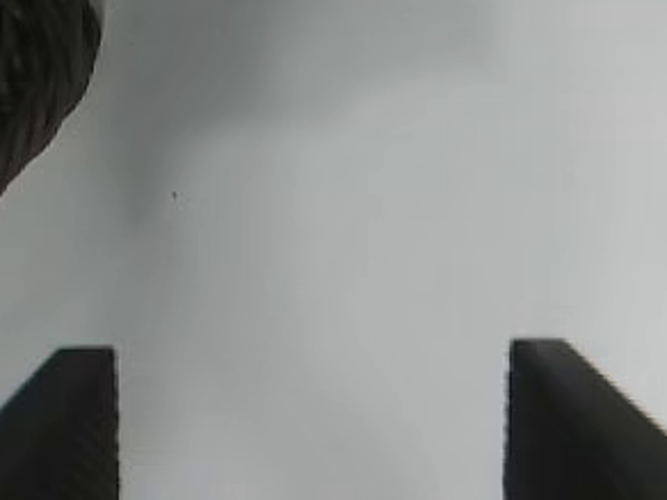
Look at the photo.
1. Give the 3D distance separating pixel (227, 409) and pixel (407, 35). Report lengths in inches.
Measured in 3D, the distance from pixel (227, 409) to pixel (407, 35) is 4.6in.
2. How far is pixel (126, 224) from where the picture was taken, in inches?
Pixel (126, 224) lies at roughly 13.4in from the camera.
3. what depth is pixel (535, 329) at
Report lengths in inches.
The z-distance from the camera to pixel (535, 329) is 12.5in.
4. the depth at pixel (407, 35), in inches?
The camera sees pixel (407, 35) at a depth of 12.6in.
